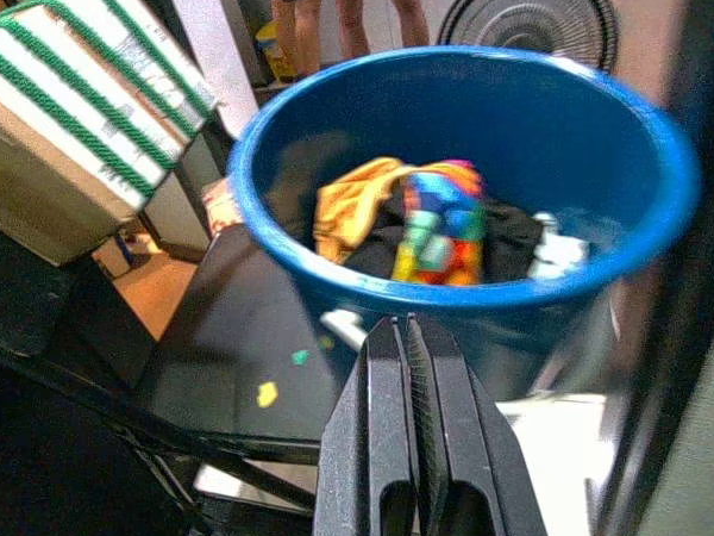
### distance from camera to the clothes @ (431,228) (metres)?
~0.383 metres

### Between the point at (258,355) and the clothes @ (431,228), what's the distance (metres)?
~0.341 metres

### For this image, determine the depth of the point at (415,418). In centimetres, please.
~8.1 centimetres

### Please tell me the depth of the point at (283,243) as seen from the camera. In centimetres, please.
~29.0 centimetres

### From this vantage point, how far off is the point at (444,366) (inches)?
~3.3 inches

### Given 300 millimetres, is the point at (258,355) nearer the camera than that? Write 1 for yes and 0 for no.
0

